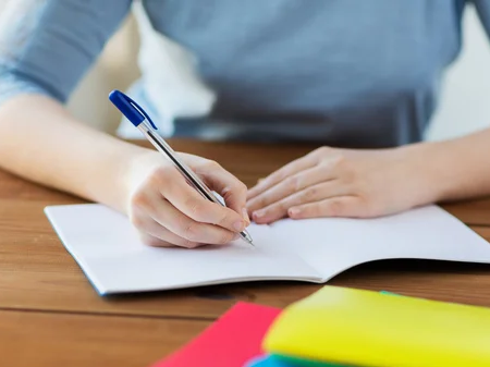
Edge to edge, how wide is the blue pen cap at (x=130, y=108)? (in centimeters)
About 1.1 cm
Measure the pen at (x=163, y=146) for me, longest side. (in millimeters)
About 141 mm
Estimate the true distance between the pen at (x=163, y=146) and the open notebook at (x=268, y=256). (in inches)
About 4.1 in
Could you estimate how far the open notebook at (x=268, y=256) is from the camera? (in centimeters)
About 89.5 cm
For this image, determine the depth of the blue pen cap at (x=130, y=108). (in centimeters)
About 87.5 cm
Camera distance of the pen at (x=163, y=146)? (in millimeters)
About 890 mm
